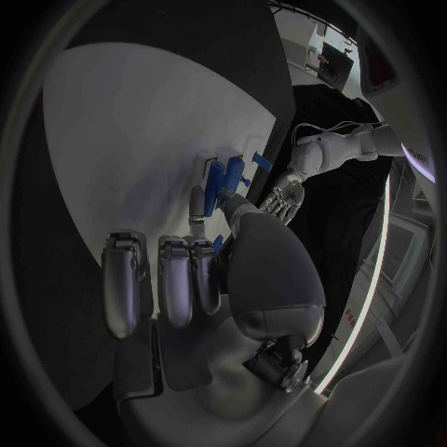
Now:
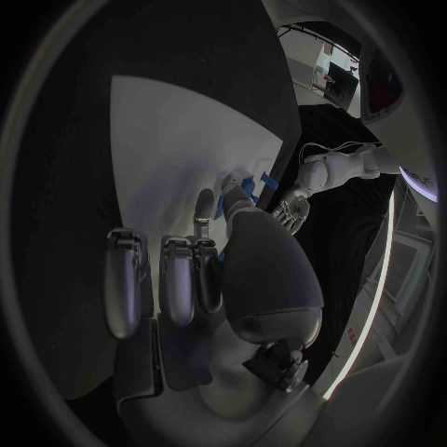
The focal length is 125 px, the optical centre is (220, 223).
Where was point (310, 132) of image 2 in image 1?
[304, 113]
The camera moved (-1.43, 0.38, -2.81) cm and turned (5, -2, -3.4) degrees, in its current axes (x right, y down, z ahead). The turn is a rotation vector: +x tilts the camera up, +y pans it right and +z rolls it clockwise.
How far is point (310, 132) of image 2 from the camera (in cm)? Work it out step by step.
Same point in image 1: (304, 113)
Lens distortion: too large to triangulate
Depth ≈ 91.8 cm
